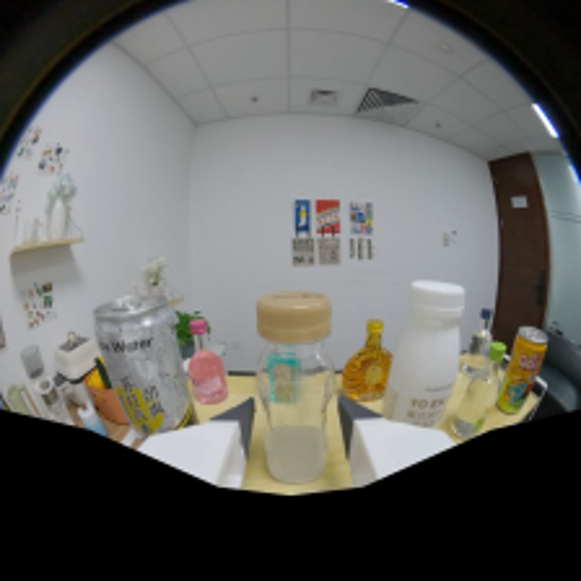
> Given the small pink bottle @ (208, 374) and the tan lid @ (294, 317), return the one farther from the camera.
The small pink bottle is further.
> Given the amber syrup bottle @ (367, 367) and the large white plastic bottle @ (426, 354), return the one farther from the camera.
The amber syrup bottle is further.
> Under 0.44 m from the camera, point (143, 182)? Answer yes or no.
No.
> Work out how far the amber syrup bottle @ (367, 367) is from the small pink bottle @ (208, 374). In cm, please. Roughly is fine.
They're about 17 cm apart.
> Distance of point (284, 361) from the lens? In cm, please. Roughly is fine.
Point (284, 361) sits about 11 cm away.
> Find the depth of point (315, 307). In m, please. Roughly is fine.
About 0.10 m from the camera.
